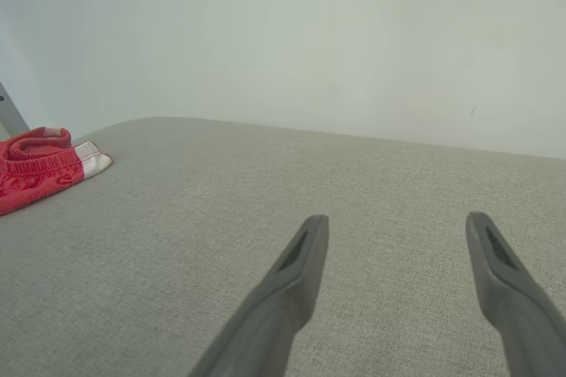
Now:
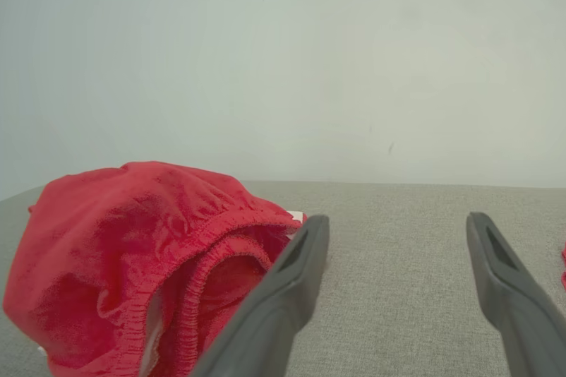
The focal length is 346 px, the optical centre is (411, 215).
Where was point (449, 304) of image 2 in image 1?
[562, 301]
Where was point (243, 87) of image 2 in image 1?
[325, 33]
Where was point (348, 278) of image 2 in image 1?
[444, 255]
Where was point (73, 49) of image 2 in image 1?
out of view
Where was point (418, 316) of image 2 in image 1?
hidden
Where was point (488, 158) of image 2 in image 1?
out of view
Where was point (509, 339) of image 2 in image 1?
on the gripper
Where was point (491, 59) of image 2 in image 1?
out of view
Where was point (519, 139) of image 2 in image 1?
out of view
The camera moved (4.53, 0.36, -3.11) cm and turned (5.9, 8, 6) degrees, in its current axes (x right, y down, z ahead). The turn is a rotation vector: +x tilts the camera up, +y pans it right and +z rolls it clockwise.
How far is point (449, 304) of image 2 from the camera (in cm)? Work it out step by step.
Match in image 1: (562, 301)
Lens distortion: small
Corrected for the turn = (562, 301) rotated by (-5.9, -8, -6) degrees = (520, 321)
Disparity in x = 520 − 449 = 71 px
Pixels from centre = 520 − 411 = 109 px
Depth = (focal length × move right − pixels from centre × move ahead) / disparity = (346 × 4.53 − 109 × (-3.11)) / 71 = (1567.38 − (-338.99)) / 71 = 1906.37 / 71 = 26.9 cm
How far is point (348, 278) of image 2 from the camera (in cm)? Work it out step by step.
Match in image 1: (444, 255)
Lens distortion: small
Corrected for the turn = (444, 255) rotated by (-5.9, -8, -6) degrees = (402, 290)
Disparity in x = 402 − 348 = 54 px
Pixels from centre = 402 − 411 = -9 px
Depth = (focal length × move right − pixels from centre × move ahead) / disparity = (346 × 4.53 − (-9) × (-3.11)) / 54 = (1567.38 − 27.99) / 54 = 1539.39 / 54 = 28.5 cm
